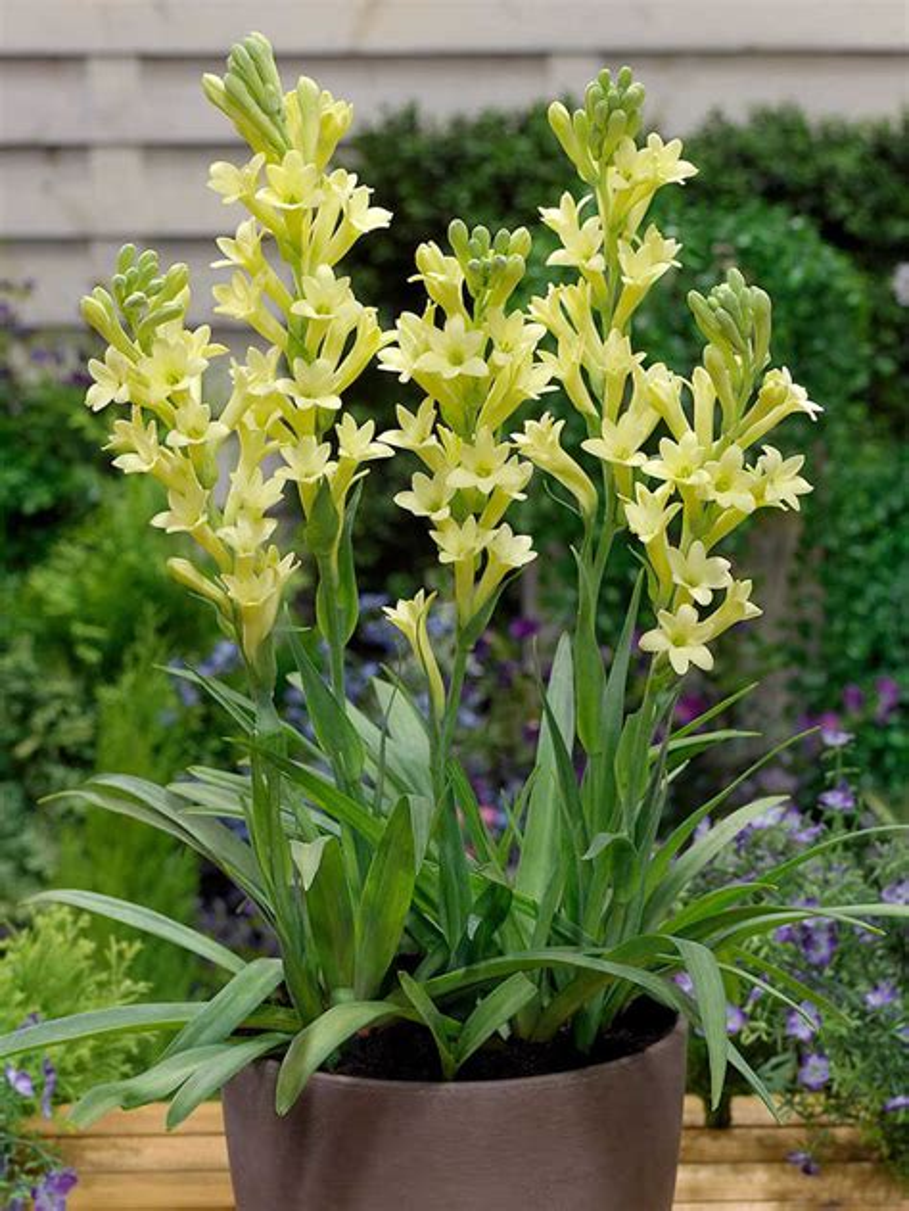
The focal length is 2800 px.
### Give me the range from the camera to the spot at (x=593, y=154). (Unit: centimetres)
152.3 cm.

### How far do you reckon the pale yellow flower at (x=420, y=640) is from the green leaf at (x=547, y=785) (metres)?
0.172 m.

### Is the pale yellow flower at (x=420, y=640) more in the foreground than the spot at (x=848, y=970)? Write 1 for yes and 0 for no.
1

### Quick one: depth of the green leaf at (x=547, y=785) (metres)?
1.663 m.

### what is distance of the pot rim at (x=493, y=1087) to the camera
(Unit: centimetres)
148.5 cm.

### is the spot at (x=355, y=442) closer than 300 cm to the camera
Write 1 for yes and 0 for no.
1

